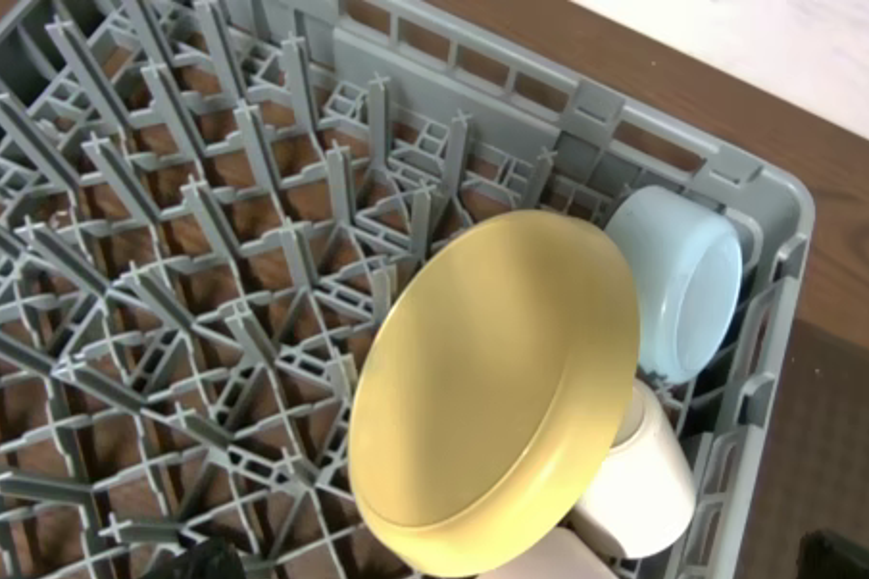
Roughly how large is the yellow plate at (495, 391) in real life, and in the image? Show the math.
Physical size ≈ 16.6 cm
Edges: (408, 562), (578, 221)
Apparent size = sqrt((578 - 408)^2 + (562 - 221)^2) = 381 px
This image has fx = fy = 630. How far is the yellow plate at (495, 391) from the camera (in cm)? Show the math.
Depth = focal length * physical size / apparent size = 630 * 16.6 / 381 = 27.4 cm
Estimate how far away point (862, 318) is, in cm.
48.5
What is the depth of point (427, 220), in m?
0.372
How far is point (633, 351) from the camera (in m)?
0.242
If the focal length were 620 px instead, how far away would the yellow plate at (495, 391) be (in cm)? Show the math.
Depth = focal length * physical size / apparent size = 620 * 16.6 / 381 = 27.0 cm
